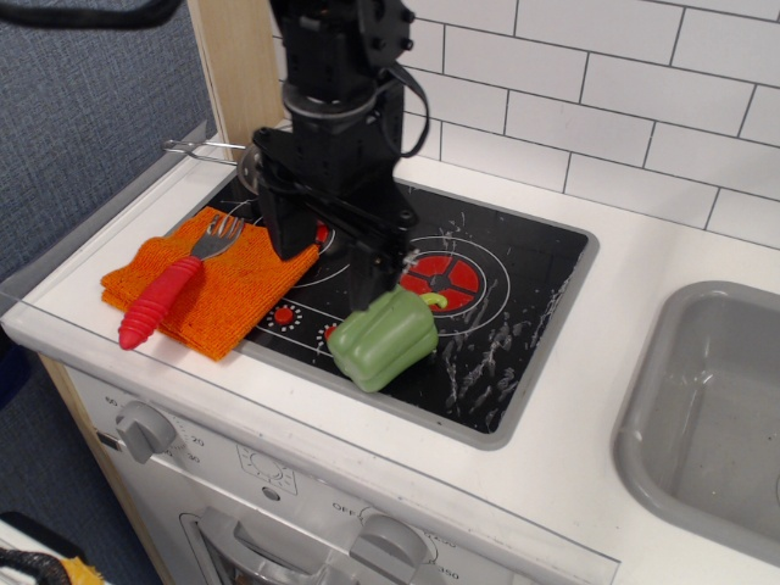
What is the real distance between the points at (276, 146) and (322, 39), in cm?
8.2
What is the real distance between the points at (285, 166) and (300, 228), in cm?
5.0
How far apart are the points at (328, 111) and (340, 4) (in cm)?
4.1
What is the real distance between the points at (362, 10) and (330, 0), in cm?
2.8
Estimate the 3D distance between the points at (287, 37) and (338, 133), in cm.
4.3
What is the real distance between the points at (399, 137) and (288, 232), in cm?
8.0
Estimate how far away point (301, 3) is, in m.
0.29
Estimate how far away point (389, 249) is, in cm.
33.5
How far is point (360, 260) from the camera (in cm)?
34.1
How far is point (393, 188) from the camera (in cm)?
33.5
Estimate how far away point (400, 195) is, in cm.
33.1
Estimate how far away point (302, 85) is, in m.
0.30
